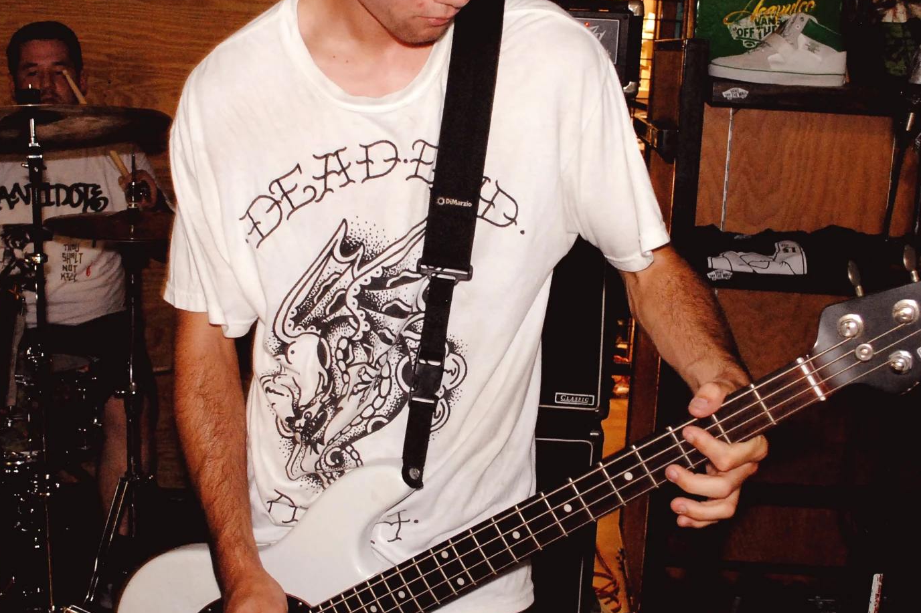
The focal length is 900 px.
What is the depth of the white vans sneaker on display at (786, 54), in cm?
263.7
